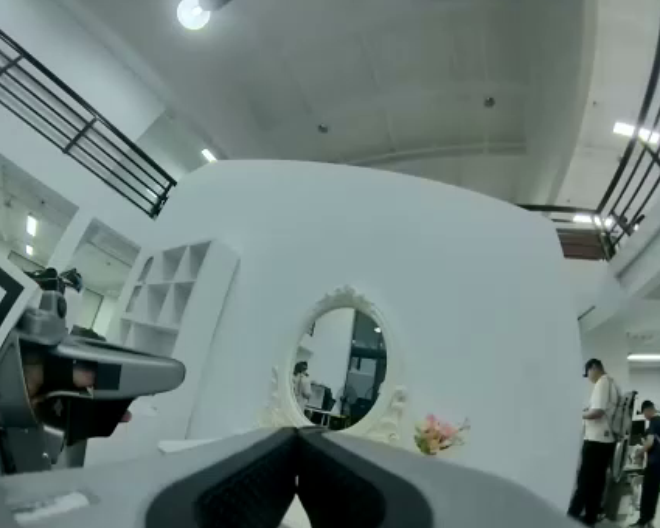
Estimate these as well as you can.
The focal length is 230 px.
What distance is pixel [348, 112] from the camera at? 4.20 m
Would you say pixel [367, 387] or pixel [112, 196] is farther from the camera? pixel [112, 196]
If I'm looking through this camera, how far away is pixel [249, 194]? 2.12 m
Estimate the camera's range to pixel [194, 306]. 1.25 m
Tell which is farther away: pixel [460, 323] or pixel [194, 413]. pixel [194, 413]
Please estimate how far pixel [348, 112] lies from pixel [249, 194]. 3.22 m
